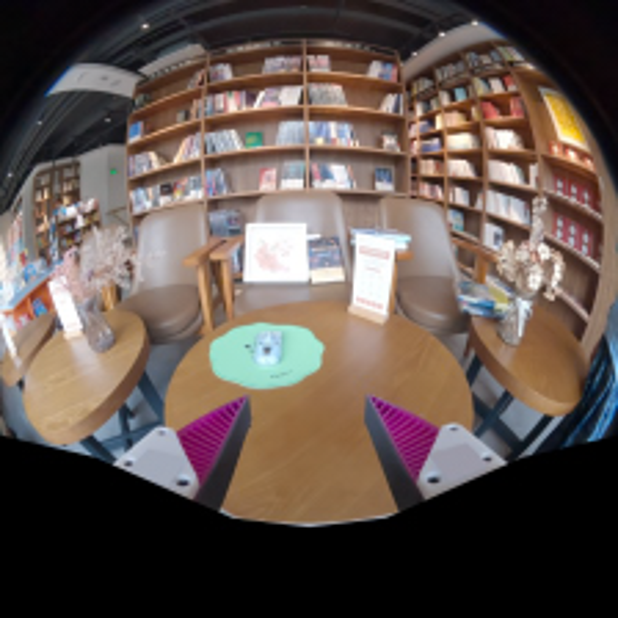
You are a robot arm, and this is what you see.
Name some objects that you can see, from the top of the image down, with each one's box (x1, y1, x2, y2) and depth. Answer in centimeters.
1. book: [246, 132, 262, 149]; 167.2 cm
2. book: [259, 168, 276, 190]; 195.5 cm
3. brown leather chair: [212, 190, 353, 317]; 115.2 cm
4. brown leather chair: [381, 199, 469, 334]; 110.6 cm
5. brown leather chair: [116, 204, 223, 345]; 100.9 cm
6. framed picture: [243, 223, 309, 281]; 110.0 cm
7. white sign stand: [348, 235, 395, 326]; 56.4 cm
8. book: [309, 237, 345, 284]; 110.5 cm
9. round wooden side table: [166, 301, 475, 524]; 30.8 cm
10. green placemat: [210, 323, 326, 389]; 49.6 cm
11. light blue toy camera: [254, 331, 281, 367]; 52.6 cm

